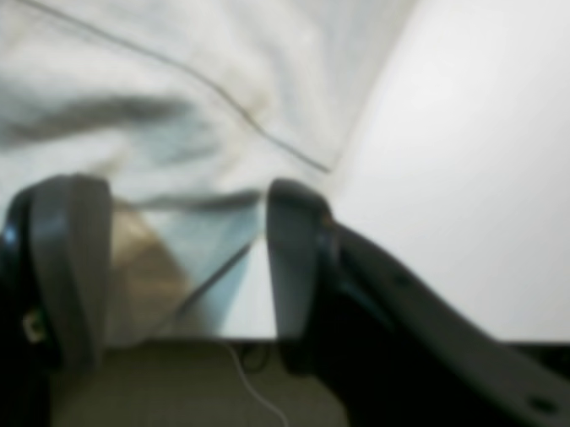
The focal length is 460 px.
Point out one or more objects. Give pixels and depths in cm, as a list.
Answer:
- table (531, 154): 14.6 cm

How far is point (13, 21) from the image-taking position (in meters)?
0.09

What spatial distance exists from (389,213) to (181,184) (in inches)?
2.21

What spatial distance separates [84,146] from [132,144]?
1.2cm

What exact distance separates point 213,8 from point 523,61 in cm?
8.6

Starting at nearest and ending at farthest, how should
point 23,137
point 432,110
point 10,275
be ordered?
point 10,275 → point 23,137 → point 432,110

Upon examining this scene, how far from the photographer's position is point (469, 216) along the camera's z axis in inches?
5.52

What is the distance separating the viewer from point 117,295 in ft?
0.36

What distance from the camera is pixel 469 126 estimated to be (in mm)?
139

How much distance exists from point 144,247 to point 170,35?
0.05 m

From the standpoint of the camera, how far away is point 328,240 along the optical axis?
85 mm

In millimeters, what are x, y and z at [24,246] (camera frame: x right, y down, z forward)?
(-44, 6, 72)

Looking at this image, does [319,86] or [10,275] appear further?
[319,86]

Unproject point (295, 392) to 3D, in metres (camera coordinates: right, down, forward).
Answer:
(0.019, 0.346, 0.893)

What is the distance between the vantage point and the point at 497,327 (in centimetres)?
14.6

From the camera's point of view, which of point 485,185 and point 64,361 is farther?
point 485,185

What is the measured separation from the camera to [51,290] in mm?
74

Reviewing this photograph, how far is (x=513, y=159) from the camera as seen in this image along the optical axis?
0.473ft
